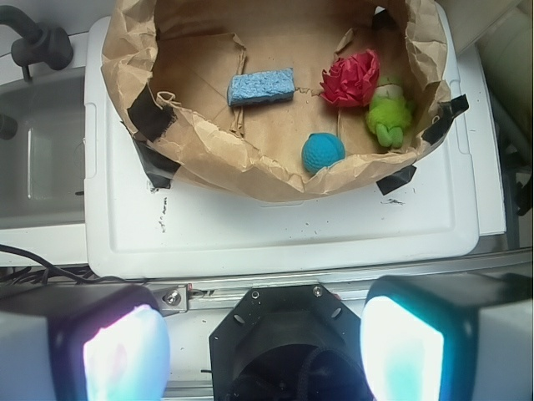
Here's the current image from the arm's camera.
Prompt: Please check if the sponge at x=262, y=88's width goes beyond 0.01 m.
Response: yep

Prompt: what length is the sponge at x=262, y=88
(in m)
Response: It's about 0.067 m long.

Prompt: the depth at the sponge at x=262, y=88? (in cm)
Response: About 26.7 cm from the camera.

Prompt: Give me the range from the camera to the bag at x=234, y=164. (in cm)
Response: Depth: 16.5 cm.

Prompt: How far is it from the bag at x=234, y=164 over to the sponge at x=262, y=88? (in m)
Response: Close to 0.137 m.

